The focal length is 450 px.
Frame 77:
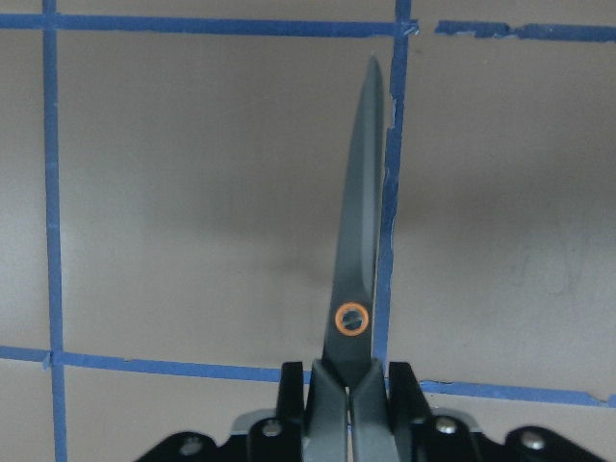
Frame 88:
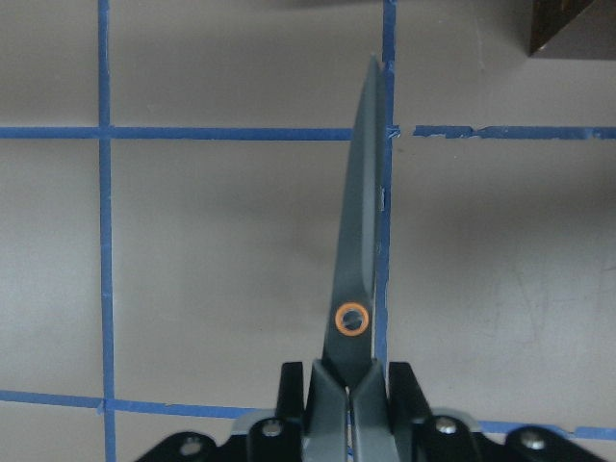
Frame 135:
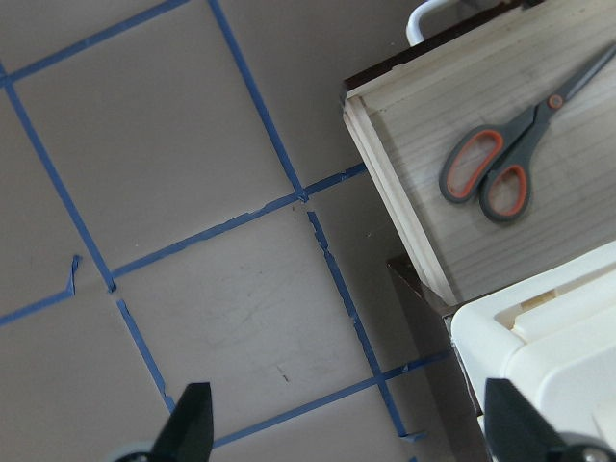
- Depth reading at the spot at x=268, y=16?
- Around 46.7 centimeters
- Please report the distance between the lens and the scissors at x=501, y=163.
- Around 39.4 centimeters
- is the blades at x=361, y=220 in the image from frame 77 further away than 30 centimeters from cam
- No
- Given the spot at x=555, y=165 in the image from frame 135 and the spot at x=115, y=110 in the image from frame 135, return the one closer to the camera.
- The spot at x=555, y=165 in the image from frame 135
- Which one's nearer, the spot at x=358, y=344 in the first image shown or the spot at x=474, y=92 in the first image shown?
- The spot at x=358, y=344 in the first image shown
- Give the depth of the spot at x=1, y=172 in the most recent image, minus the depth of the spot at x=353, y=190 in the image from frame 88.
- 33.1 centimeters
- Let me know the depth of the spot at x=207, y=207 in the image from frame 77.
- Around 32.0 centimeters
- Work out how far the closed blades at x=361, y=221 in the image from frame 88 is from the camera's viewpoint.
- Around 15.1 centimeters
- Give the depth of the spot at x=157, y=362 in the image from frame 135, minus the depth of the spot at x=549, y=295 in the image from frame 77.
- 21.3 centimeters
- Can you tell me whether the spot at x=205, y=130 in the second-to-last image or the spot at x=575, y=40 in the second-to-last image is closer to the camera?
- The spot at x=575, y=40 in the second-to-last image
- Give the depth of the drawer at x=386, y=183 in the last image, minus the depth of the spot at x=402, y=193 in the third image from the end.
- 8.1 centimeters
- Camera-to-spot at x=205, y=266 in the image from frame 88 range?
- Around 38.6 centimeters
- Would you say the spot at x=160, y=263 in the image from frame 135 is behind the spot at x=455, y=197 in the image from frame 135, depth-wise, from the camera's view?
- Yes
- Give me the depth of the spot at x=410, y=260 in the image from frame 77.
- Around 31.3 centimeters
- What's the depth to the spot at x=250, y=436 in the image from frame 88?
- Around 11.3 centimeters
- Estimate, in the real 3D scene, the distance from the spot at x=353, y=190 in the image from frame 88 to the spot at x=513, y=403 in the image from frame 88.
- Around 30.6 centimeters
